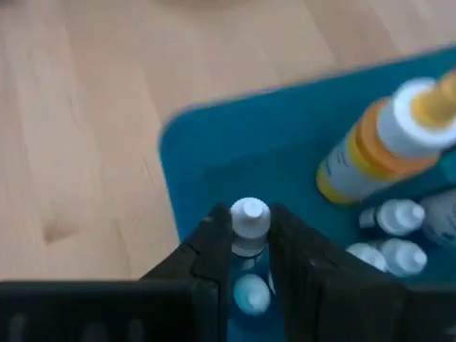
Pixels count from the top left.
1. the depth at the white cap seen at (406,256)?
[1] 9 in
[2] 6 in
[2]
2. What's the depth to the small white-capped bottle seen at (395,218)?
[1] 19 in
[2] 6 in
[3] 3 in
[4] 11 in
[2]
3. how wide is the white cap seen at (406,256), more than 1.2 in?
[1] No
[2] Yes
[1]
